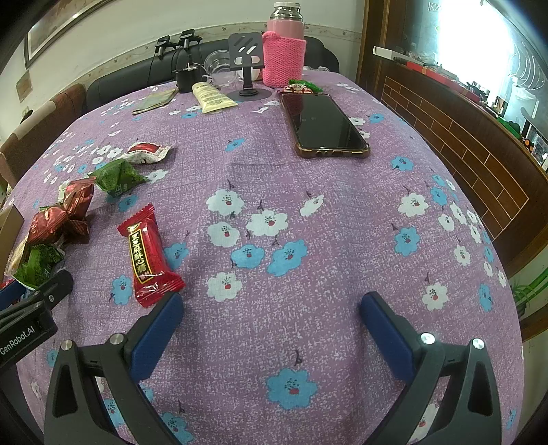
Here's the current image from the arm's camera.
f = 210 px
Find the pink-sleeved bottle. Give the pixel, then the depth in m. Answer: 284,55, 0.26 m
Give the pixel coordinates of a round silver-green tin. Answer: I don't see any round silver-green tin in this image.
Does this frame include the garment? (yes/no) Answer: No.
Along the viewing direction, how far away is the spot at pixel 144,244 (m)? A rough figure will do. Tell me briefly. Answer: Measured from the camera, the spot at pixel 144,244 is 0.12 m away.
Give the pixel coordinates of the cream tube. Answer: 212,97
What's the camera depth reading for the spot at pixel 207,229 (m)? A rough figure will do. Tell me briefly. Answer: Looking through the camera, the spot at pixel 207,229 is about 0.14 m away.
